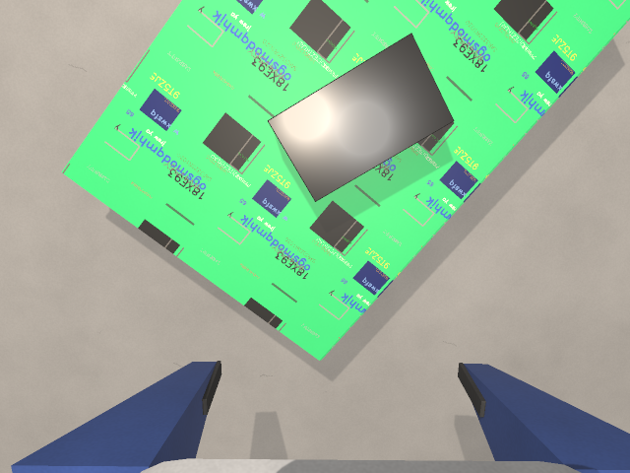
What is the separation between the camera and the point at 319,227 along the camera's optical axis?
182 mm

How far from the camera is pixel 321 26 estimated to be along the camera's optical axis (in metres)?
0.163

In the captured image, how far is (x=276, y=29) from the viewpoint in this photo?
16.3cm

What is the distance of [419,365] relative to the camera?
0.753 feet

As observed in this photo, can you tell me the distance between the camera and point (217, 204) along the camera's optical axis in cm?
17.8

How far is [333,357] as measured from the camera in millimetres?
226

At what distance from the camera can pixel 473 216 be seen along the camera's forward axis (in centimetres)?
21.1

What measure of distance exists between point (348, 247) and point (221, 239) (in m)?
0.052

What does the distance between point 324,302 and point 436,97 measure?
0.092 meters

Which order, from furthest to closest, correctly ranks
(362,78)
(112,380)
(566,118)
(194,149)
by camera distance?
(112,380) > (566,118) > (194,149) > (362,78)

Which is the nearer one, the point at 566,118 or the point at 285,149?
the point at 285,149

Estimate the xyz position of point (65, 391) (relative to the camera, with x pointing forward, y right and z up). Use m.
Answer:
(0.225, -0.125, -0.078)

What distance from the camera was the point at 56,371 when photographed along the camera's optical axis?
0.222m

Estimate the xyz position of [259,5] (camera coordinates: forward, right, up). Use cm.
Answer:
(16.1, -2.0, 8.3)

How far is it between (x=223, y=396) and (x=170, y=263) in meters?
0.075

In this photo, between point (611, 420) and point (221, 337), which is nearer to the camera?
point (221, 337)

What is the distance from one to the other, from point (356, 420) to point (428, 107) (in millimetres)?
164
